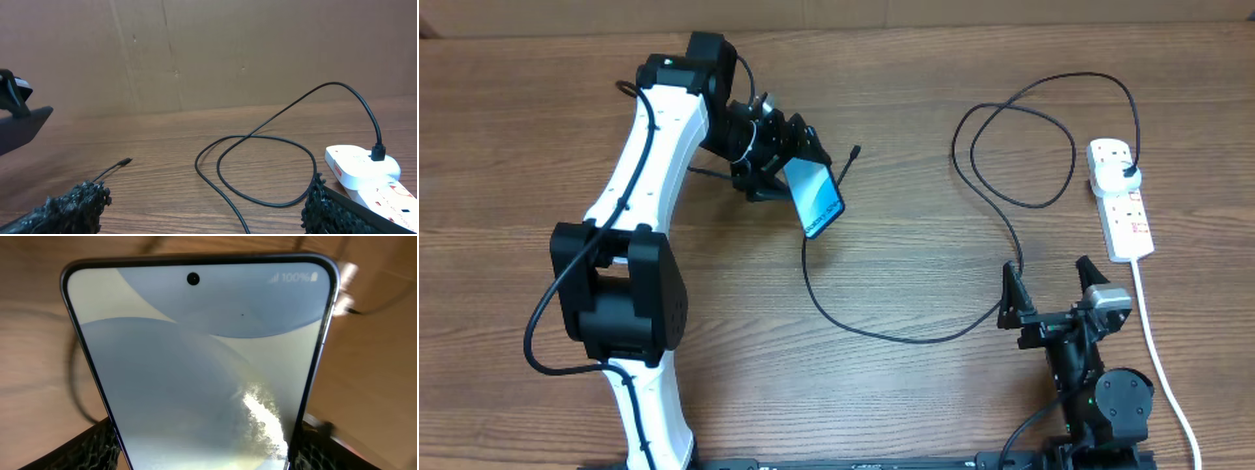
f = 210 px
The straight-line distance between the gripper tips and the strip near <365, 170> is 272mm.
